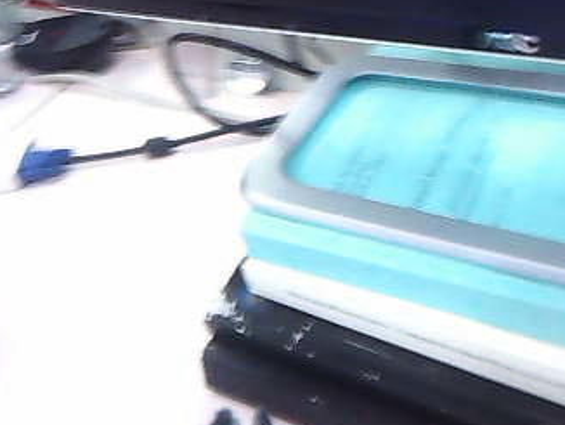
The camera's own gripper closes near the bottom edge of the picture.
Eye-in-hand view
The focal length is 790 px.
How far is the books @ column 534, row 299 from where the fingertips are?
26.9 cm.
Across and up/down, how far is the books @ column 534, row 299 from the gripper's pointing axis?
9.6 cm to the right, then 16.5 cm down.
